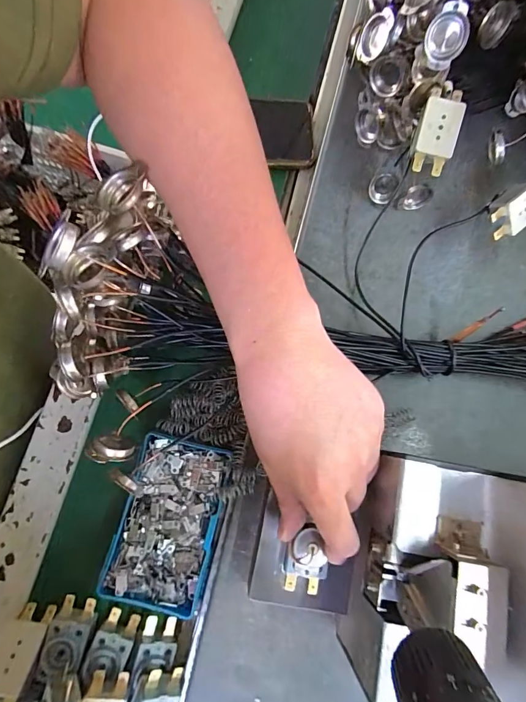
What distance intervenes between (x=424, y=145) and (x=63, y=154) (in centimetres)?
74.0

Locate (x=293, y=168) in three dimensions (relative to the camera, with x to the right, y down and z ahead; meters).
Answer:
(0.031, -0.183, 0.365)

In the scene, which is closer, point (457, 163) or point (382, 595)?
point (382, 595)

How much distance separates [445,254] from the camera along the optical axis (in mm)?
330

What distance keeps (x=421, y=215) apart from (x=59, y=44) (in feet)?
0.956

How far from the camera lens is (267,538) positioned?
254 mm

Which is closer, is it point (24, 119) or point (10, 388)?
point (10, 388)

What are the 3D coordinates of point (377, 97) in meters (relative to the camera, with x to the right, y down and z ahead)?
(0.097, -0.214, 0.302)

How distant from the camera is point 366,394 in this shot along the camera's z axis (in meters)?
0.219

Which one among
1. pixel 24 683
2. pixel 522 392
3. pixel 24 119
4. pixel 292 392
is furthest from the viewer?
pixel 24 119

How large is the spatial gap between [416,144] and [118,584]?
1.248 feet

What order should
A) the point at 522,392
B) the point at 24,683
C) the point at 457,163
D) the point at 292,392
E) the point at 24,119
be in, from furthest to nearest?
the point at 24,119, the point at 457,163, the point at 522,392, the point at 24,683, the point at 292,392

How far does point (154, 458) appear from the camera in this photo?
0.962ft

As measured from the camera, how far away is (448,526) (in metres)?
0.207

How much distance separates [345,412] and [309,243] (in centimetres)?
17.5

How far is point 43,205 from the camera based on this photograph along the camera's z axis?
0.749 metres

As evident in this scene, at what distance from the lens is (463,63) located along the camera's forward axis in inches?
12.59

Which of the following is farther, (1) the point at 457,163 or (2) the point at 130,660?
(1) the point at 457,163

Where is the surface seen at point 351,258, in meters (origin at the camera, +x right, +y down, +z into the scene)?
(0.079, -0.082, 0.321)

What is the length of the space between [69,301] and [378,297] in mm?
234

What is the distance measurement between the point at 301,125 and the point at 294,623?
431 millimetres

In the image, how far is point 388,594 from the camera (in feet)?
0.679

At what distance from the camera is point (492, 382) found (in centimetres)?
31.5
